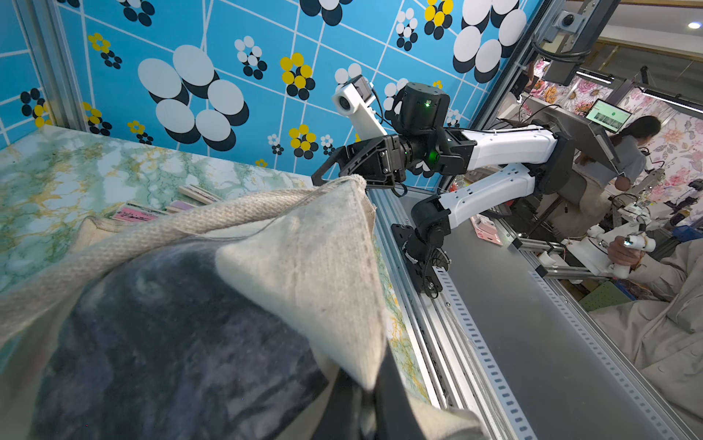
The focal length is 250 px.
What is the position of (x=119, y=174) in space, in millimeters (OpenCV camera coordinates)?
(-479, -59, 484)

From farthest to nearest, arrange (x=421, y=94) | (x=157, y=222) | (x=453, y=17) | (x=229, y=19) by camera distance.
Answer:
(x=453, y=17) > (x=229, y=19) > (x=421, y=94) > (x=157, y=222)

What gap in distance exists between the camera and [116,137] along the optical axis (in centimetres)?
58.7

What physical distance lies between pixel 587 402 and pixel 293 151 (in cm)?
84.5

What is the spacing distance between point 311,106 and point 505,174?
0.49m

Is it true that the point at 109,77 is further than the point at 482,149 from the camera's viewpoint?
Yes

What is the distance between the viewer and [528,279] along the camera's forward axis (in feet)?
2.38

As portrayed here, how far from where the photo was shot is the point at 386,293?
506mm

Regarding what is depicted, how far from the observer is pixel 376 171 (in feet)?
1.11

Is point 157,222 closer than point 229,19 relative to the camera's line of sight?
Yes

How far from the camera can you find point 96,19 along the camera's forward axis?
0.46 metres

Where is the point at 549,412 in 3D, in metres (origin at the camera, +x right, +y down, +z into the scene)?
(0.330, 0.340, 0.434)

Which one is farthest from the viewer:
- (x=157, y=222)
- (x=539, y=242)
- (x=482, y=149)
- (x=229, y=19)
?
(x=539, y=242)

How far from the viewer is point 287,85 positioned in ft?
1.98

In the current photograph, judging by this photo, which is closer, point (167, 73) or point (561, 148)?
point (561, 148)

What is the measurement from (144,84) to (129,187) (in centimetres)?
22.9

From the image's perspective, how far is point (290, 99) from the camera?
0.62 m

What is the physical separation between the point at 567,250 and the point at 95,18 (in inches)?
54.25

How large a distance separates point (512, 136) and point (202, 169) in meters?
0.67

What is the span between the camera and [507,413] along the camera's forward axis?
0.41m

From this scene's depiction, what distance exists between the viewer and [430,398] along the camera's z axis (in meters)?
0.39

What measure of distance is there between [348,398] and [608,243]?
1096mm

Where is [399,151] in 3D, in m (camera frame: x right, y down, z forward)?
(0.053, -0.074, 0.349)
